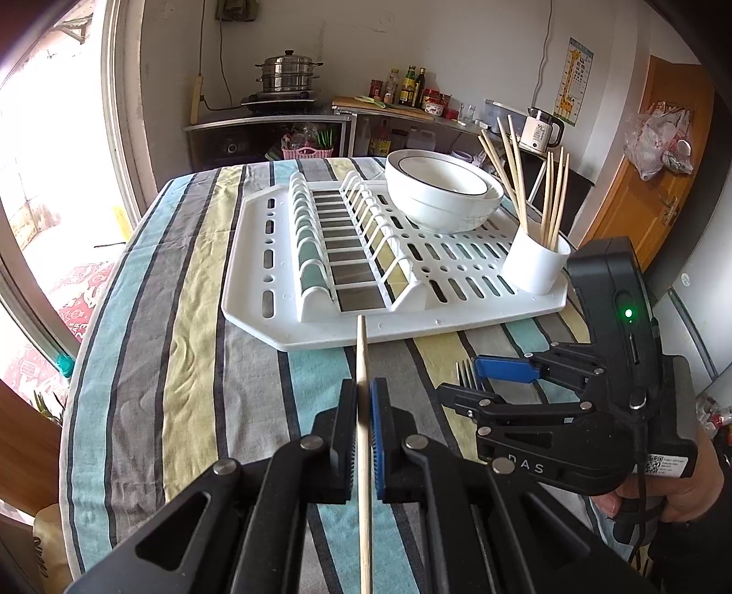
Who's closer to the camera, the fork @ (466, 373) or the white drying rack @ (274, 255)?
The fork, it seems.
Who's closer to the camera, the spot at (461, 411) or the spot at (564, 258)?
The spot at (461, 411), it seems.
Who's closer to the camera, the striped table @ (182, 320) or the spot at (309, 137)?
The striped table @ (182, 320), it seems.
